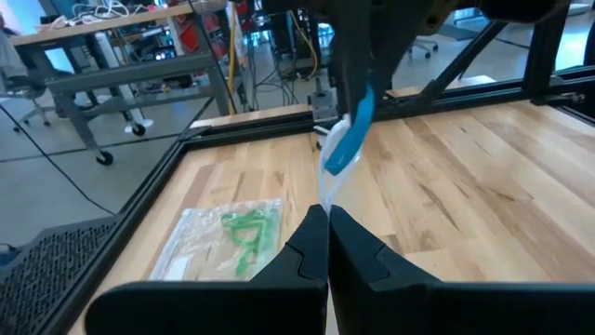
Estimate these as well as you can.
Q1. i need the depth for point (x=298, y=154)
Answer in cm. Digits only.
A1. 56

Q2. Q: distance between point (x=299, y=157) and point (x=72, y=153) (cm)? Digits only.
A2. 319

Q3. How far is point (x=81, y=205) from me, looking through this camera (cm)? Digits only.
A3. 201

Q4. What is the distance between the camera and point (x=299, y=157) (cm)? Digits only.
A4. 55

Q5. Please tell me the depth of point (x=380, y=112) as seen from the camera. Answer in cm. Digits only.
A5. 61

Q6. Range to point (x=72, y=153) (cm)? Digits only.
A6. 287

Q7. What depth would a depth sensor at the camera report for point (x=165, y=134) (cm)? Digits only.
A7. 288

